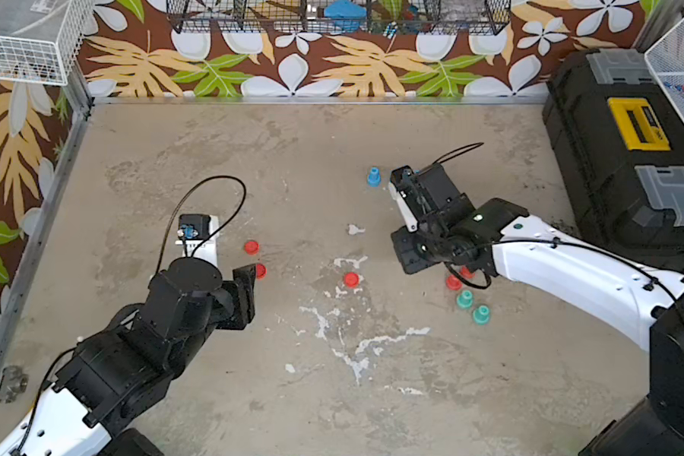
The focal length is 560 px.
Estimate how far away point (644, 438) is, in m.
0.561
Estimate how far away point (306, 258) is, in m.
0.997
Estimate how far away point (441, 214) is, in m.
0.682
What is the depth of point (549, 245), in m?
0.573
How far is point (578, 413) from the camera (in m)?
0.832
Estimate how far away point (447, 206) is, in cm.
68.8
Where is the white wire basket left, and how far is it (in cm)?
(9, 4), 87.5 cm
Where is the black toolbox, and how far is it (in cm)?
(628, 166), 89.7 cm
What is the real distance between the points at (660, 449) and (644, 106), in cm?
61.8
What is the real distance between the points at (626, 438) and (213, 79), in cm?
97.8
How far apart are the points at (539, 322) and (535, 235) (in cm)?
40.0
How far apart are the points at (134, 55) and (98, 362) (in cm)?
79.5
